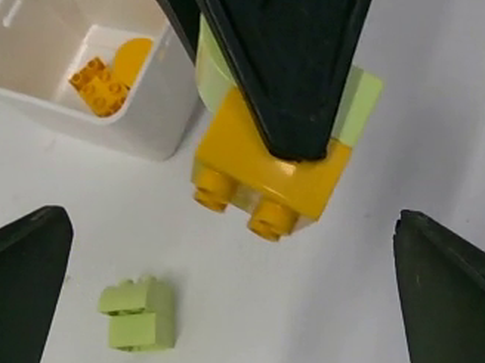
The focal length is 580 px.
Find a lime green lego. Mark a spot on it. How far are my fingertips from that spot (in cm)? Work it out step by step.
Where the fingertips would meet: pixel (221, 226), depth: about 14.9 cm
Lime green lego: pixel (142, 307), depth: about 35.0 cm
Forward = object depth - fingertip depth = 35.0 - 14.9 = 20.1 cm
Right of the fingertips: about -5.6 cm
Down from the fingertips: about 7.1 cm
Straight-line distance = sqrt(forward^2 + right^2 + down^2) = sqrt(20.1^2 + (-5.6)^2 + 7.1^2) = 22.0 cm
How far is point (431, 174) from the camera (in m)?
0.382
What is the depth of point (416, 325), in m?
0.126
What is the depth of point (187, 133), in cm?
44.0
